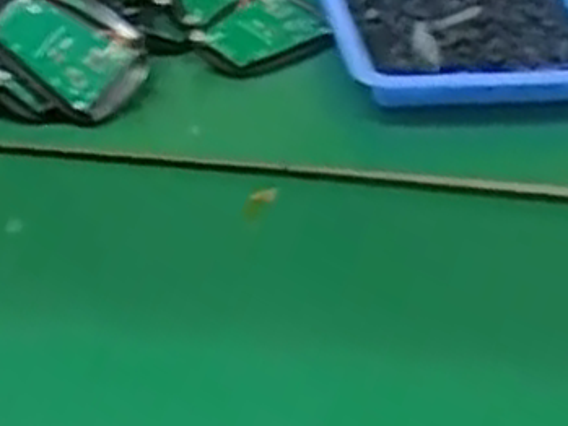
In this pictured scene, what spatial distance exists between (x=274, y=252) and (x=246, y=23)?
187 mm

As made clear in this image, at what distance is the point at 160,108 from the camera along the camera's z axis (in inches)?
28.98

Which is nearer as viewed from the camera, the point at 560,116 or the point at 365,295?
the point at 365,295

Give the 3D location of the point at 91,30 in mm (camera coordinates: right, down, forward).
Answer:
(-118, -113, 730)

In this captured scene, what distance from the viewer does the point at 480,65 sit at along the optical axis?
2.431 ft

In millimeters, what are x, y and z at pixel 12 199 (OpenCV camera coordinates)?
(-145, -7, 630)

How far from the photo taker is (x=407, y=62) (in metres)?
0.748

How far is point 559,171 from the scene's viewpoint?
764 millimetres

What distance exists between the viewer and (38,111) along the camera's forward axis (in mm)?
707

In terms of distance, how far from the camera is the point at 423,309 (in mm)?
686

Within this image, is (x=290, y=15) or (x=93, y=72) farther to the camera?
(x=290, y=15)

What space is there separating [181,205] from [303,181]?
0.074 m

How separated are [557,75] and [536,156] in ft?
0.179

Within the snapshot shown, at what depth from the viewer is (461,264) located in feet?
2.274

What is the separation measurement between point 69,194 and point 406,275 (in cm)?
19.6

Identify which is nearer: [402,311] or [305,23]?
[402,311]

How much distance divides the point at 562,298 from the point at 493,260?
0.134ft

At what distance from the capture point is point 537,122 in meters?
0.760

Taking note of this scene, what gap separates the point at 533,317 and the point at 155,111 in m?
0.248

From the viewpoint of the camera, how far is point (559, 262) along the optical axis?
2.267ft

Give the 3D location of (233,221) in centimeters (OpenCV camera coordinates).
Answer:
(-2.8, 0.5, 67.5)
